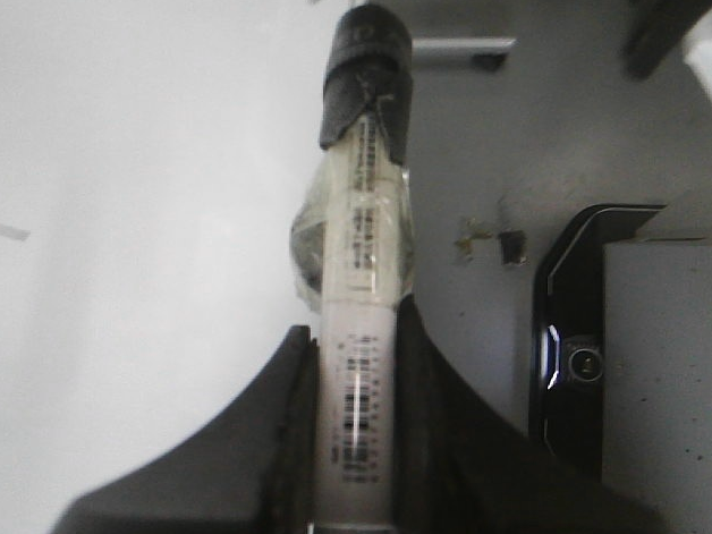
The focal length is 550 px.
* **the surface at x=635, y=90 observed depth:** 102.9 centimetres
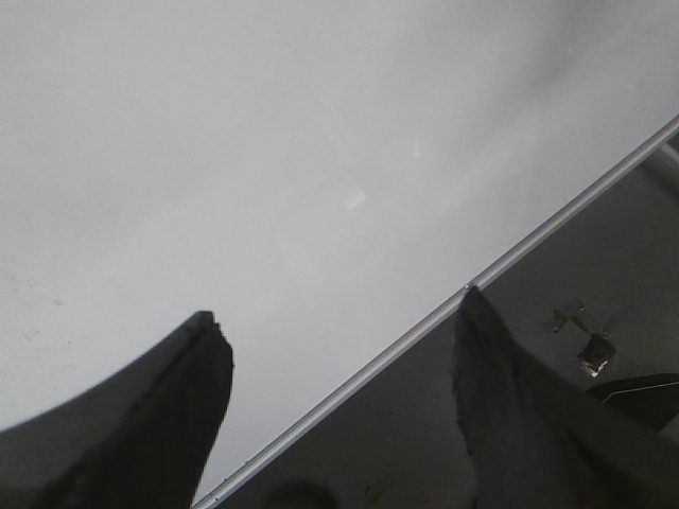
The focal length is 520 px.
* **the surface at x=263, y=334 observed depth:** 39.2 centimetres
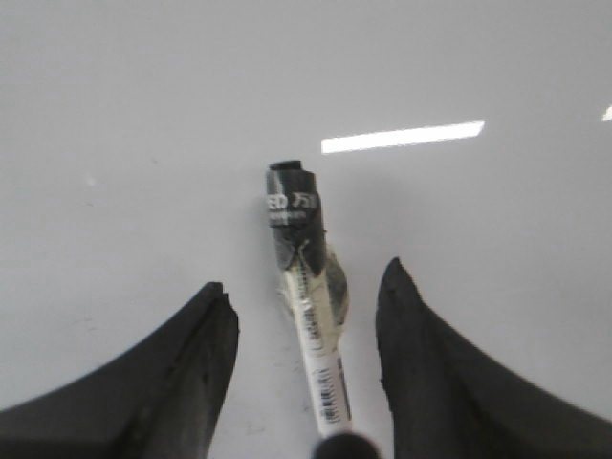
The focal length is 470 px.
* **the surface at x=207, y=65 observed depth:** 19.8 centimetres
